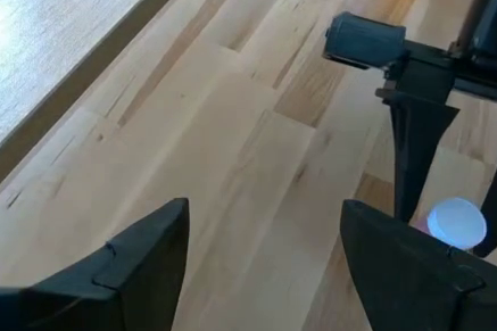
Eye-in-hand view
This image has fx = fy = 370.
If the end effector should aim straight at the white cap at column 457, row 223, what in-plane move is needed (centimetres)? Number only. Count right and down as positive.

10.1, 4.1

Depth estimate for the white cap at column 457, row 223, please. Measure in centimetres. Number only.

18.6

